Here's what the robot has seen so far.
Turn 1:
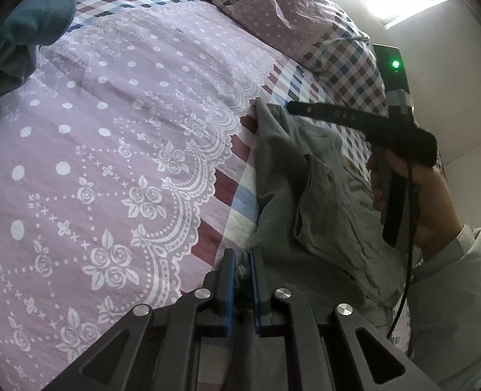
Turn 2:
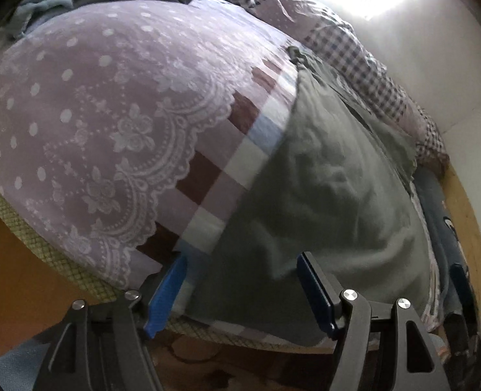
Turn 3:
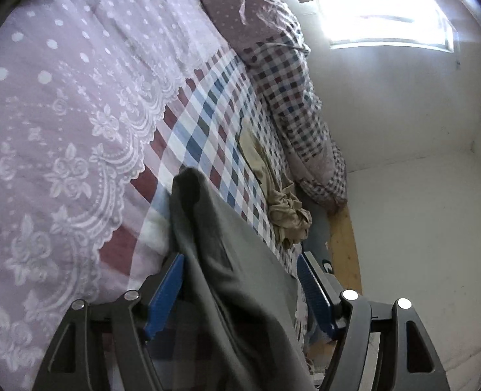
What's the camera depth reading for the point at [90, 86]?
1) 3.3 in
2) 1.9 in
1)
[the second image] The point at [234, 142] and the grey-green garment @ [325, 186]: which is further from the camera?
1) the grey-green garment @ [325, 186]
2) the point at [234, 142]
1)
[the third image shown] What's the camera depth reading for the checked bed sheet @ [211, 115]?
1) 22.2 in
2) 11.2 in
2)
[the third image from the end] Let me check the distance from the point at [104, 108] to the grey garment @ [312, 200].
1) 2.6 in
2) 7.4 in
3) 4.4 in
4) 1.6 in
2)
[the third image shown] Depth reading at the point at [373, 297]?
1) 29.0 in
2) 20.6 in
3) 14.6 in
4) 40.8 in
4)
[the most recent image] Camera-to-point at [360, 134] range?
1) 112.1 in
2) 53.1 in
2)
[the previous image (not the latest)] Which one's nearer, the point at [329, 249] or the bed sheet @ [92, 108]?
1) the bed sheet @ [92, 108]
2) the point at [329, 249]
1)
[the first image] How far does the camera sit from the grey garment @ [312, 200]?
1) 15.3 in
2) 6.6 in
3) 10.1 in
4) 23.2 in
2)
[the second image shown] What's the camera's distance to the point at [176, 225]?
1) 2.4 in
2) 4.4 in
2)
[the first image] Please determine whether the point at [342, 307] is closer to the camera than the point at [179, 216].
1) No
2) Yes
2)
